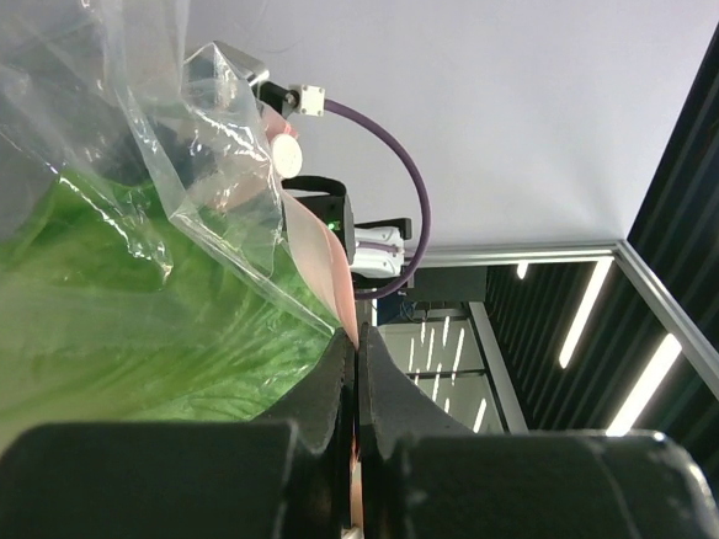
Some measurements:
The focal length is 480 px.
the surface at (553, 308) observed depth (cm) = 368
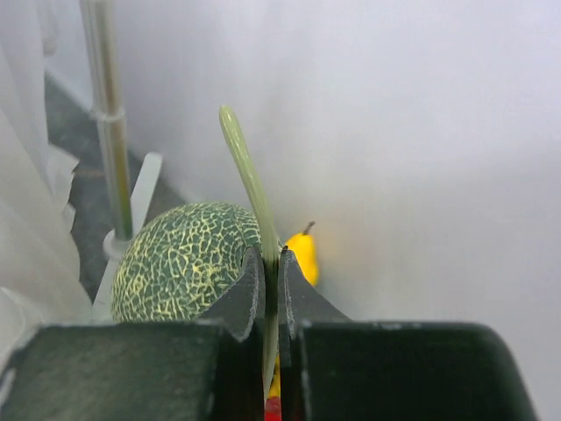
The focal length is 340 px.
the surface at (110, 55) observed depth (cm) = 25
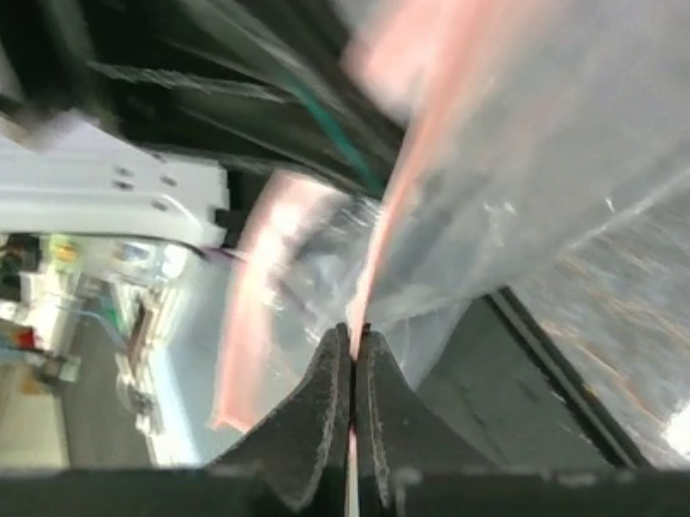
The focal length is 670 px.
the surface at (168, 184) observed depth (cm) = 46
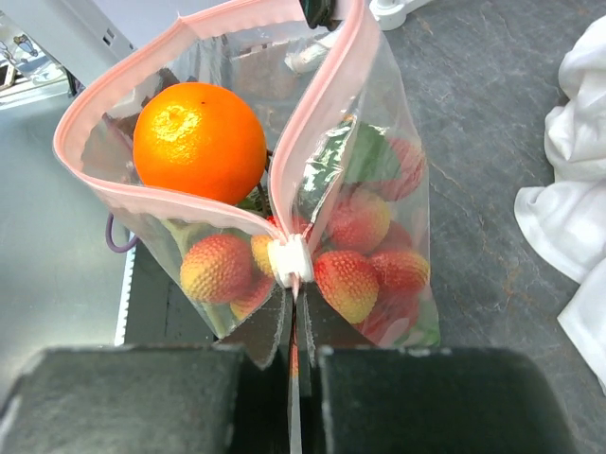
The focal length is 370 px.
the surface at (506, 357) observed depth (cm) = 3
